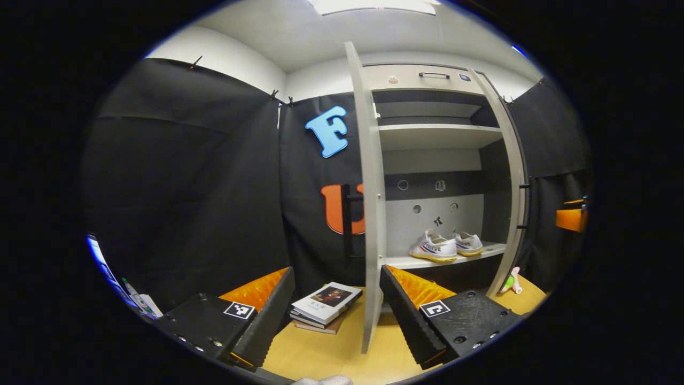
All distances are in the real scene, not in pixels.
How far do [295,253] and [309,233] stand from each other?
205 mm

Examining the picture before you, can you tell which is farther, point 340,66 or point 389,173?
point 340,66

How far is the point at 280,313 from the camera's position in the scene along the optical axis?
0.089 m

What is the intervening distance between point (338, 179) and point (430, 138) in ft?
2.066

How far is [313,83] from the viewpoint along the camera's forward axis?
64.59 inches

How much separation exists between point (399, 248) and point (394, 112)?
68.2 cm

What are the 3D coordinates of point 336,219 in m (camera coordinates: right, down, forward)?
(-0.021, 0.172, 1.030)

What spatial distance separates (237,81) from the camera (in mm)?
686

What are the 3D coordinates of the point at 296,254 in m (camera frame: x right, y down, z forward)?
(-0.304, 0.467, 1.087)

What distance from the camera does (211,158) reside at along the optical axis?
63.6cm

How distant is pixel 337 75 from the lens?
1574 mm

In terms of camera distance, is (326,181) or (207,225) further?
(326,181)

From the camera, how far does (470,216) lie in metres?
0.625

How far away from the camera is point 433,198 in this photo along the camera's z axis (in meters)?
0.665

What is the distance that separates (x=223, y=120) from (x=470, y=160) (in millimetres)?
1261

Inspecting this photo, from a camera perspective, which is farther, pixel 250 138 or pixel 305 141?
pixel 305 141

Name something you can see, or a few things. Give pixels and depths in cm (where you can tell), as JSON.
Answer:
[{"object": "top drawer", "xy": [427, 80], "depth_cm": 39.7}, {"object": "wooden floor", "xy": [320, 358]}]

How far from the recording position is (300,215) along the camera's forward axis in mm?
1081
